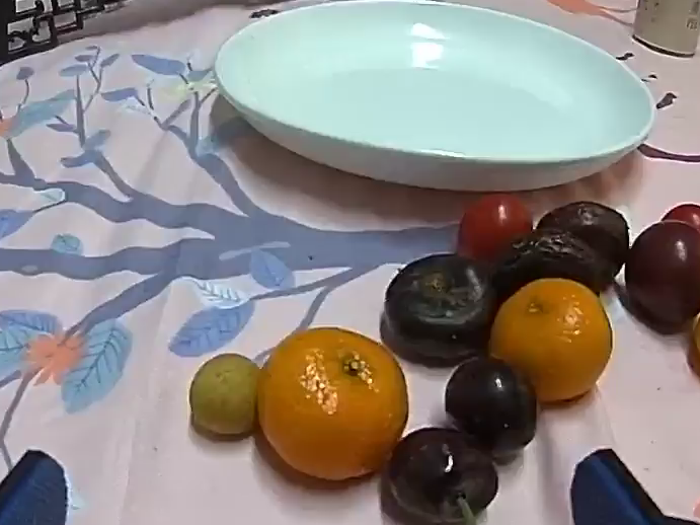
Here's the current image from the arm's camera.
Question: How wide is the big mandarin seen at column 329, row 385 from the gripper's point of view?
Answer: Somewhere near 4.2 cm.

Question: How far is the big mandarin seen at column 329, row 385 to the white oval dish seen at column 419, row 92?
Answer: It comes to 25.7 cm.

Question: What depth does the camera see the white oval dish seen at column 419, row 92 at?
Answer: Approximately 37.2 cm.

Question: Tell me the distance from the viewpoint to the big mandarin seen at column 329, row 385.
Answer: Around 16.8 cm.

